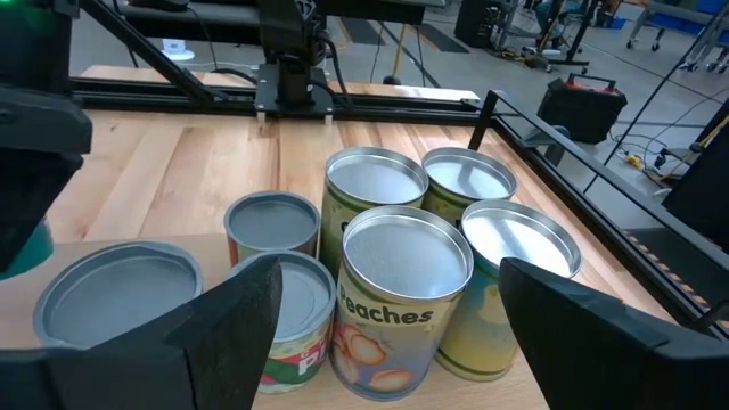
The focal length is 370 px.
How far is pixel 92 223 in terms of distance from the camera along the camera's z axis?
0.363m

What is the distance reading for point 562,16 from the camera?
4365 millimetres

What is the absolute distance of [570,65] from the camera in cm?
418.8

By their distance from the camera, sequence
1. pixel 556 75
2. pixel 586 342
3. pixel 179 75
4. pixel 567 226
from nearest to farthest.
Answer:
pixel 586 342, pixel 567 226, pixel 179 75, pixel 556 75

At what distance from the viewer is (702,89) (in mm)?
3967

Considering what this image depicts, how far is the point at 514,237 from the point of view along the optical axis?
0.213m

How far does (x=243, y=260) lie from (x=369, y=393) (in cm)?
11.3

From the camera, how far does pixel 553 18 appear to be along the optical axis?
425.1 cm

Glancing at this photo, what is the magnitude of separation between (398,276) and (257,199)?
5.44 inches

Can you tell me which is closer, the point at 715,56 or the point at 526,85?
the point at 526,85

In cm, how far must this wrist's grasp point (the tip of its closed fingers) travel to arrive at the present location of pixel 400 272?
7.2

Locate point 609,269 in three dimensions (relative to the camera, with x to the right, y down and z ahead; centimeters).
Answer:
(28.3, 7.1, 41.7)

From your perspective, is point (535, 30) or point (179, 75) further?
point (535, 30)

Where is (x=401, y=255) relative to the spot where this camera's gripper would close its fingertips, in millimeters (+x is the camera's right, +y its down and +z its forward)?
(10, 6, 80)

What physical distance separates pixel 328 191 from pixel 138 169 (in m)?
0.324

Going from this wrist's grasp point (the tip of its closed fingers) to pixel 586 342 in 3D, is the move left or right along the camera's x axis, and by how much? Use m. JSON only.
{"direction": "right", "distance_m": 0.033}

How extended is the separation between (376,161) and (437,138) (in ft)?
1.284

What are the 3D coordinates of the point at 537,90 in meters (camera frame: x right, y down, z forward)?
(1.630, -1.083, 3.414)

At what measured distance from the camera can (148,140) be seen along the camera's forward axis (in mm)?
495

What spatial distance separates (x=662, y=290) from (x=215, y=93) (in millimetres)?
636

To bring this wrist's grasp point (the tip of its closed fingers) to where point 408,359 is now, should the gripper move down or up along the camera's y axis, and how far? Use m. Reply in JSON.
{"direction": "down", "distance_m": 0.063}

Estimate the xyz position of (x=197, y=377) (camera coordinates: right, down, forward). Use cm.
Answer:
(-2.8, 2.9, 6.2)

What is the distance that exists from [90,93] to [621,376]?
0.685m

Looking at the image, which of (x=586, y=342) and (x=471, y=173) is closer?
(x=586, y=342)

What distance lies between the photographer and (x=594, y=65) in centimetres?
424.8

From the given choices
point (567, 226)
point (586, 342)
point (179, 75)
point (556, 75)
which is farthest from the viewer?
point (556, 75)

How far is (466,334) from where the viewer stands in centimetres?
22.0
